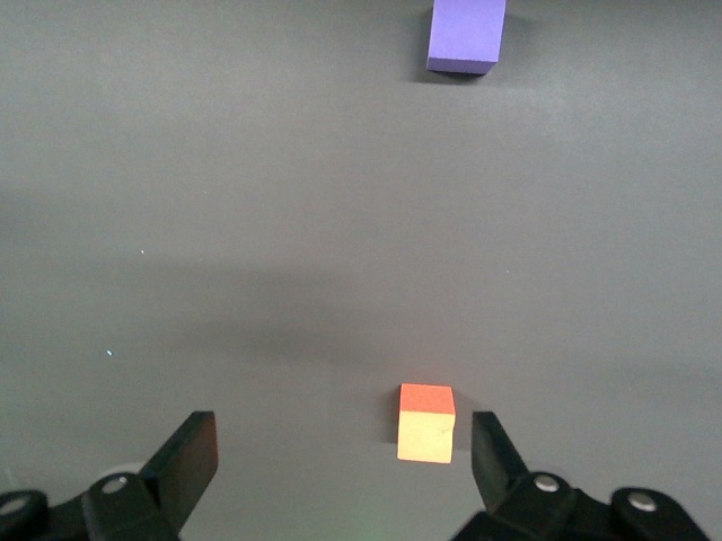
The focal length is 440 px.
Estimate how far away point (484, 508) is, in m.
0.558
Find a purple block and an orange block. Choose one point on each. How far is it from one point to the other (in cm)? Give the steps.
Purple block: pixel (464, 34), depth ~ 37.5 cm
Orange block: pixel (425, 423), depth ~ 46.6 cm
Gap in the image plane ~ 36.8 cm
Depth gap = 46.6 - 37.5 = 9.1 cm
Distance = sqrt(gap in the image plane**2 + depth gap**2) = sqrt(36.8**2 + 9.1**2) = 37.9 cm
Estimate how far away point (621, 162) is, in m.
0.441
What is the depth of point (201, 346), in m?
0.545
